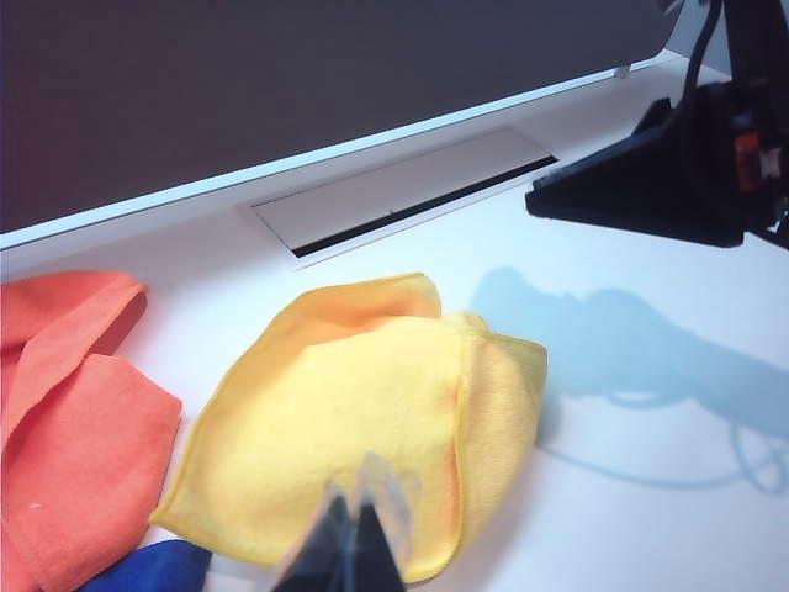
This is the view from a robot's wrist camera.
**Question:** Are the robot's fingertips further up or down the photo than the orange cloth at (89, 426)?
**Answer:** Down

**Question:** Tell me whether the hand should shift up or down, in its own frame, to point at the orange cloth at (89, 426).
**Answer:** Down

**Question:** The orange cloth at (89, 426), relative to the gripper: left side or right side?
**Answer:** Left

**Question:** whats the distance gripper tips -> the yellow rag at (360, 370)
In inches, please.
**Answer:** 9.9 in

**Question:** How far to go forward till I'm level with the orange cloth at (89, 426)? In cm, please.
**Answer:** 19.1 cm

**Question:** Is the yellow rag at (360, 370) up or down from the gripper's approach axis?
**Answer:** Down

